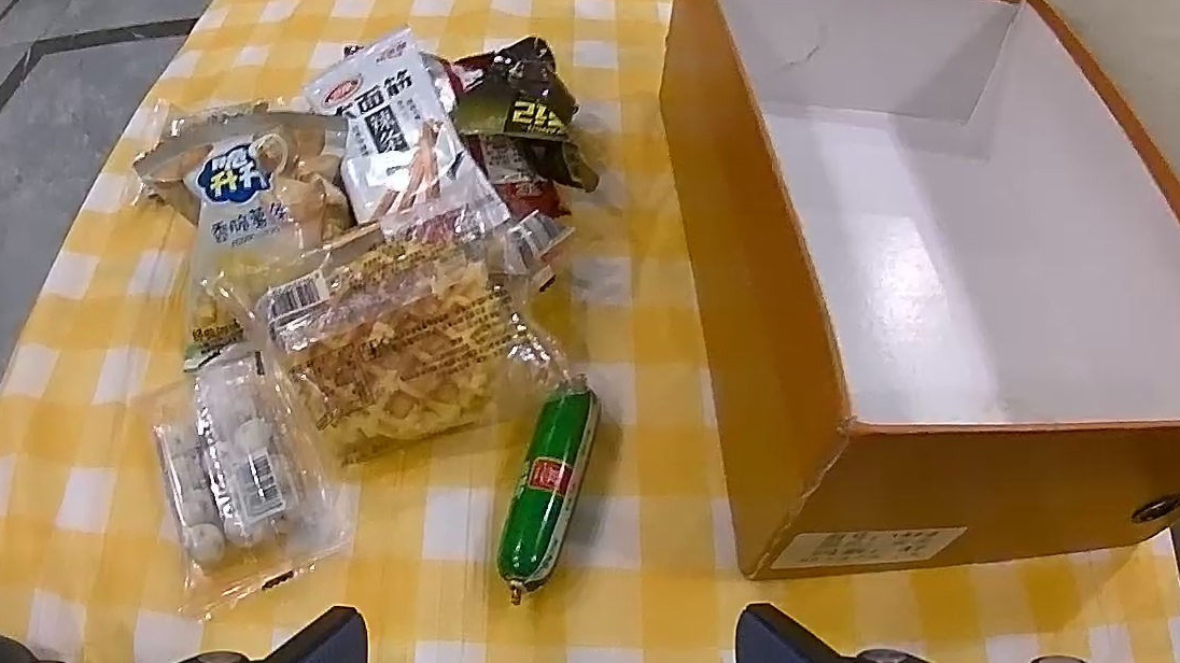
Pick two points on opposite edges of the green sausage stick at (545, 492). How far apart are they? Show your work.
True size ≈ 9.3 cm
Edge pixels: (511, 602), (582, 379)
Size in pixels = √((582 - 511)² + (602 - 379)²) = 234 px
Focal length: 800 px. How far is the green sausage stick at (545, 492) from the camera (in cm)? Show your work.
Depth = focal length · true size / size in pixels = 800 · 9.3 / 234 = 31.8 cm
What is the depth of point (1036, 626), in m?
0.28
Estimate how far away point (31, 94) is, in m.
1.07
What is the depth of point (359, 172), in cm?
34.1
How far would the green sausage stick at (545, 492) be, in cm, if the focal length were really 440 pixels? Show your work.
Depth = focal length · true size / size in pixels = 440 · 9.3 / 234 = 17.5 cm
